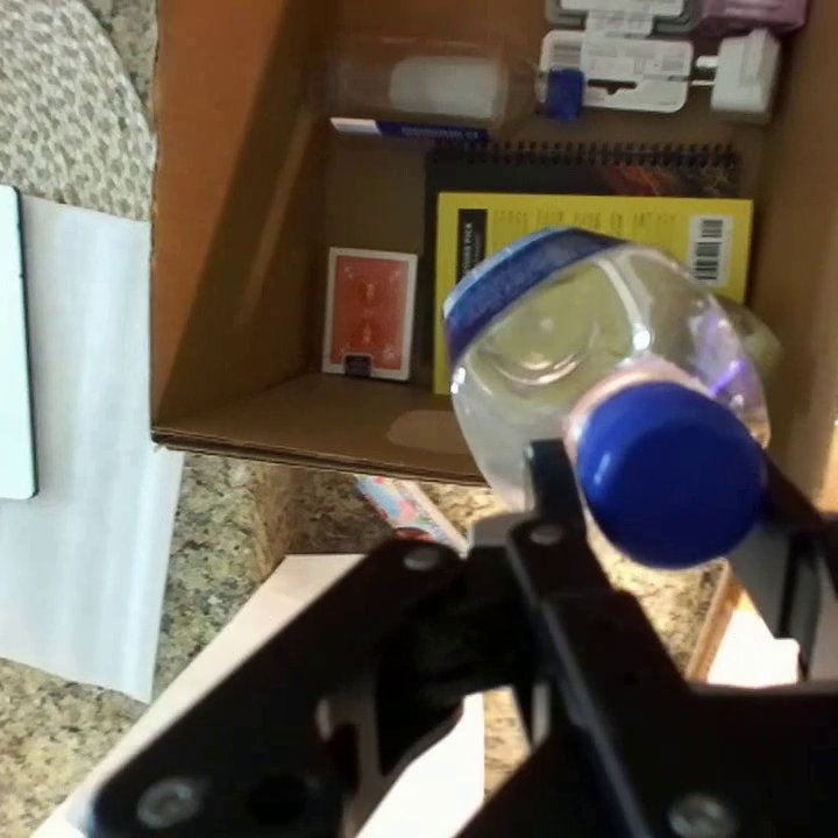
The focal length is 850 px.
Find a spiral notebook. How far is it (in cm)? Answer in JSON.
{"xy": [587, 174], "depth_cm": 59.4}
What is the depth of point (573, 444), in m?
0.171
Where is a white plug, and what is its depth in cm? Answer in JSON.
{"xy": [744, 72], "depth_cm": 52.8}
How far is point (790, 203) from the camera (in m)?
0.494
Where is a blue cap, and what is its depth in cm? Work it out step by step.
Position in the image: (672, 466)
Edge pixels: (607, 393), (728, 551)
Size in the image = sqrt((728 - 607)**2 + (551 - 393)**2) = 199 px
Real size ~ 3.6 cm
Depth = focal length * real size / size in the image = 850 * 3.6 / 199 = 15.4 cm
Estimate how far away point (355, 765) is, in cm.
9.9
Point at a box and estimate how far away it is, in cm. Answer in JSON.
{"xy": [226, 210], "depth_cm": 46.0}
